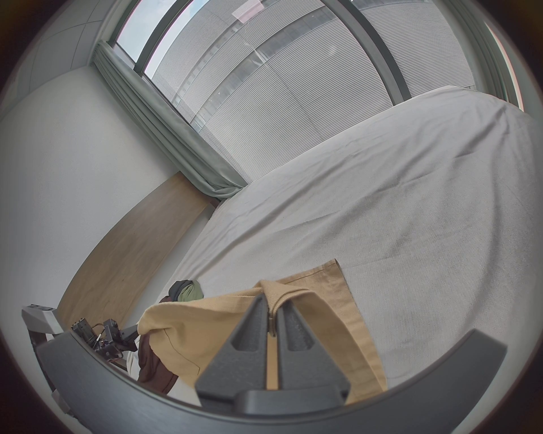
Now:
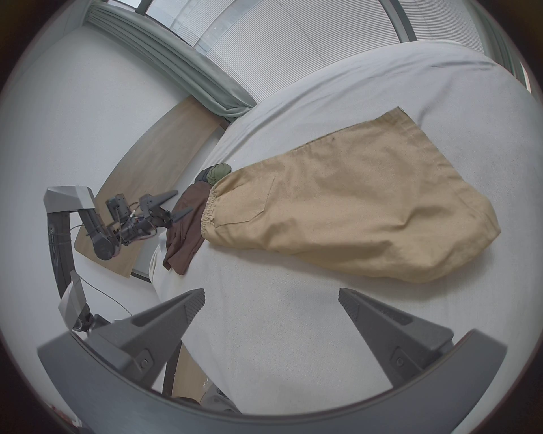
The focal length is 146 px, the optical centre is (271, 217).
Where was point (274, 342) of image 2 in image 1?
out of view
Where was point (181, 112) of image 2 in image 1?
[169, 190]
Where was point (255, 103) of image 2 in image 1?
[246, 184]
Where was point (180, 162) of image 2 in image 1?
[162, 249]
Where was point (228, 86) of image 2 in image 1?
[217, 165]
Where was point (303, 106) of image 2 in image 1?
[287, 230]
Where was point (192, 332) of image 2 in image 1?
out of view
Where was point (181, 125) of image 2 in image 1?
[167, 206]
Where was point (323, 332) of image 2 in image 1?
out of view
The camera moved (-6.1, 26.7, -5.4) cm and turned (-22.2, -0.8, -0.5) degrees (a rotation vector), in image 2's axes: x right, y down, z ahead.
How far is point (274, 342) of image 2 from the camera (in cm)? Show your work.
In image 1: out of view, so can't triangulate
Depth by eye ≈ 14.6 cm
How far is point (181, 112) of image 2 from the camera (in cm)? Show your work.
In image 1: (169, 190)
Lens distortion: too large to triangulate
Depth by eye ≈ 90.6 cm
